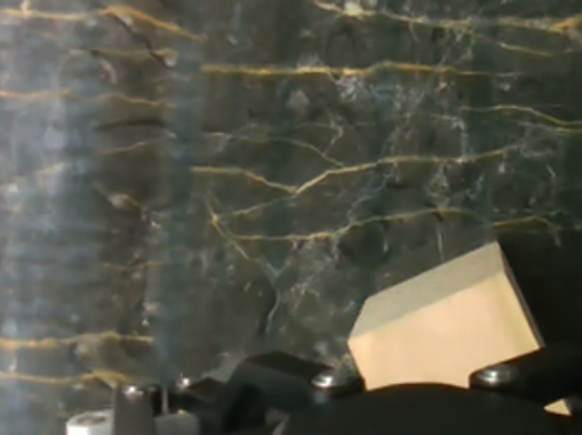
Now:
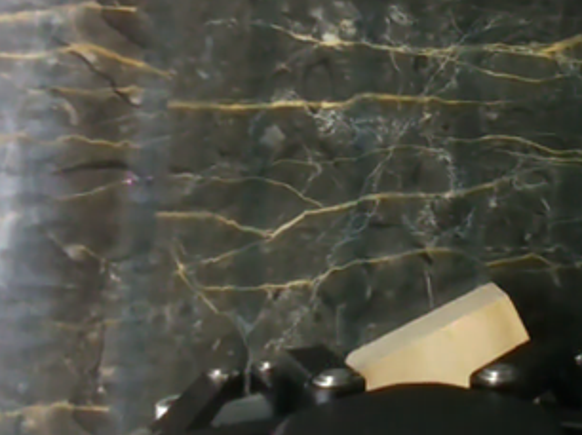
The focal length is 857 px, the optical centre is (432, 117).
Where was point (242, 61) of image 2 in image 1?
[269, 28]
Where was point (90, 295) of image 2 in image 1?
[133, 239]
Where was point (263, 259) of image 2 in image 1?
[289, 212]
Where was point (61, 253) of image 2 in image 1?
[106, 201]
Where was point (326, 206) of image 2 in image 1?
[347, 166]
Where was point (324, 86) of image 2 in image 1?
[346, 54]
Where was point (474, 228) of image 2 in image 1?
[483, 191]
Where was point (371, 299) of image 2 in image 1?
[388, 252]
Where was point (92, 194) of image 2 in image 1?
[132, 149]
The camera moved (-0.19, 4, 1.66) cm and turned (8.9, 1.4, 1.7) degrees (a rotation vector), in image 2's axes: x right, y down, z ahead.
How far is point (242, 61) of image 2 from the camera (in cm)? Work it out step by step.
Same point in image 1: (269, 28)
Lens distortion: small
With the camera's turn undone = (269, 28) rotated by (-8.9, -1.4, -1.7) degrees = (247, 167)
Disparity in y = 167 - 61 = 106 px
Pixels from centre = 167 - 117 = 50 px
Depth = (focal length * move down - pixels from centre * move ahead) / disparity = (857 * 4 - 50 * 1.66) / 106 = (3428 - 83) / 106 = 3345 / 106 = 31.6 cm
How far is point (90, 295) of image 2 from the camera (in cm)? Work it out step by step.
Same point in image 1: (133, 239)
Lens distortion: small
With the camera's turn undone = (133, 239) rotated by (-8.9, -1.4, -1.7) degrees = (104, 391)
Disparity in y = 391 - 295 = 96 px
Pixels from centre = 391 - 117 = 274 px
Depth = (focal length * move down - pixels from centre * move ahead) / disparity = (857 * 4 - 274 * 1.66) / 96 = (3428 - 454.84) / 96 = 2973.16 / 96 = 31.0 cm
